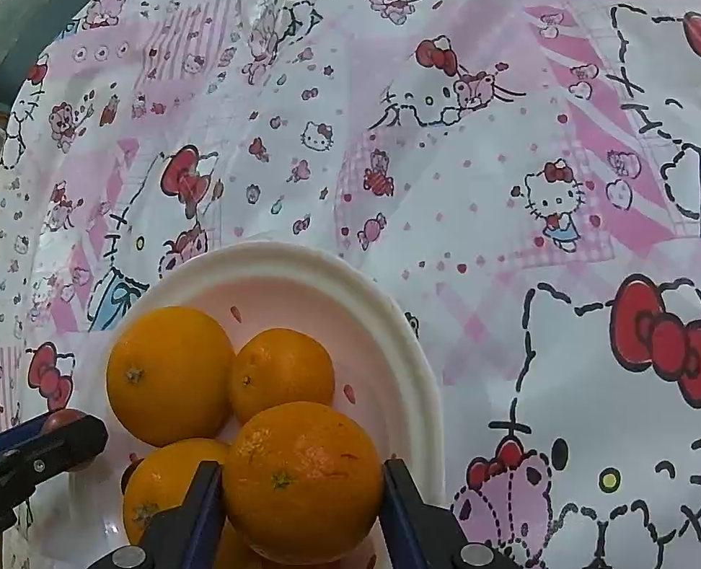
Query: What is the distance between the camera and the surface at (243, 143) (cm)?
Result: It's about 24.0 centimetres away.
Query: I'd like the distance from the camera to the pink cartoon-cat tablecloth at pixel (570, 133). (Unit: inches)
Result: I'd say 6.4 inches.
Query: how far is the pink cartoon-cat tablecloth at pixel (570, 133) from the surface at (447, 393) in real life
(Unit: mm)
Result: It comes to 118 millimetres.
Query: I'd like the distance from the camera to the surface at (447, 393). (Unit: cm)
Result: 15.1 centimetres from the camera.
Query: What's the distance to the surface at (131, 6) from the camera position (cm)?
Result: I'd say 35.8 centimetres.
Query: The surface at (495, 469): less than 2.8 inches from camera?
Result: no
